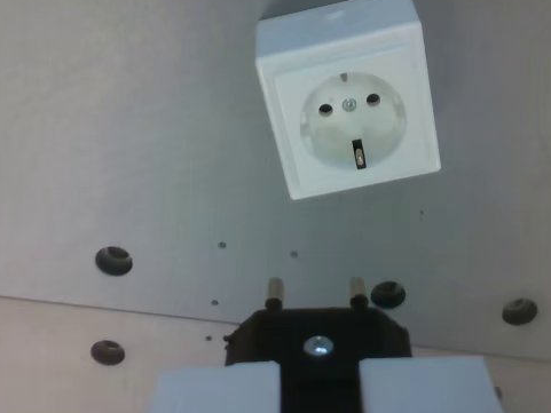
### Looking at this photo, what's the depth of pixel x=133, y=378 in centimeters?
39.1 centimeters.

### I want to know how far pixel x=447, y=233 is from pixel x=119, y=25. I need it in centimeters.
18.0 centimeters.

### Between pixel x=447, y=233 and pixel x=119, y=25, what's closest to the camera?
Pixel x=119, y=25.

